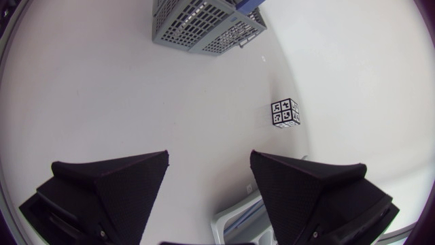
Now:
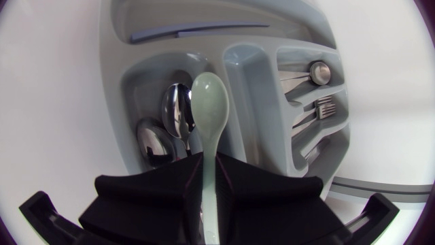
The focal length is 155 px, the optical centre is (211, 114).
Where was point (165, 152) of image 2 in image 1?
out of view
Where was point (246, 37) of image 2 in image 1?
[266, 229]
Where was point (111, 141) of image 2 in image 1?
out of view
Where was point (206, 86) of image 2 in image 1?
out of view
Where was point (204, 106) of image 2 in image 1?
out of view
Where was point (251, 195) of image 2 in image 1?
on the gripper
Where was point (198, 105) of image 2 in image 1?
out of view
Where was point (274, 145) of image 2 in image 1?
out of view
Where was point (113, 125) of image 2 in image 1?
out of view
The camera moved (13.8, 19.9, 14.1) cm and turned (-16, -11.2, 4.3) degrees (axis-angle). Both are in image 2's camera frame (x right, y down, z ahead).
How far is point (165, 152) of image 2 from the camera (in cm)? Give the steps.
Match in image 1: out of view, so can't triangulate
Estimated depth ≈ 10.8 cm
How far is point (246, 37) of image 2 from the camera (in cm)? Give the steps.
Match in image 1: (266, 229)
Lens distortion: too large to triangulate
Estimated depth ≈ 10.3 cm
